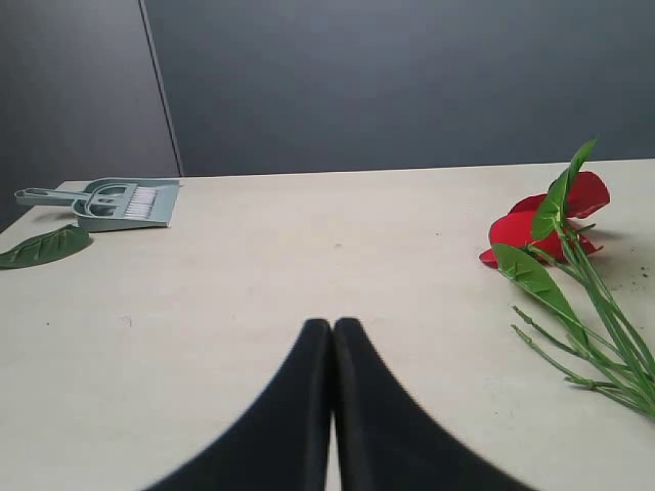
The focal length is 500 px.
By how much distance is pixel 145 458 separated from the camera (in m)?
0.312

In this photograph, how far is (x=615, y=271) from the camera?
1.501ft

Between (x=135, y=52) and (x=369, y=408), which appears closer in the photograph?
(x=369, y=408)

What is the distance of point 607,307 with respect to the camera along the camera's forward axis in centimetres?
33.5

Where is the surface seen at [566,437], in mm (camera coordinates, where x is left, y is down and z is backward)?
(-146, 131, -309)

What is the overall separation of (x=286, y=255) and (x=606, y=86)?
69.6 cm

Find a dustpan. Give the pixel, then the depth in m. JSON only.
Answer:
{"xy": [122, 199], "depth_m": 0.632}

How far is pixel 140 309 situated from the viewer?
446 millimetres

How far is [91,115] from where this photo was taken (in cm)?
89.1

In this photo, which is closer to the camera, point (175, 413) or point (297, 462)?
point (297, 462)

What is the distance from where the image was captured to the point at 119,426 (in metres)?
0.336

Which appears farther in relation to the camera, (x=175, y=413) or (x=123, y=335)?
(x=123, y=335)

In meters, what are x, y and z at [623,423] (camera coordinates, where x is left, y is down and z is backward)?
(-0.185, 0.125, -0.316)

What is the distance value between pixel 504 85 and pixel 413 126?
169 mm

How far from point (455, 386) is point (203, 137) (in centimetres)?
76.2

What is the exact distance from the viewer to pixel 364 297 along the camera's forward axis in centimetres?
44.2

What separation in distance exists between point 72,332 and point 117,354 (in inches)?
2.19

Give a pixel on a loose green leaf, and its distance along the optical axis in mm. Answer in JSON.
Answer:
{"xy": [45, 247], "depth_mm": 538}

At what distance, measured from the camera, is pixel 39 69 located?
814mm
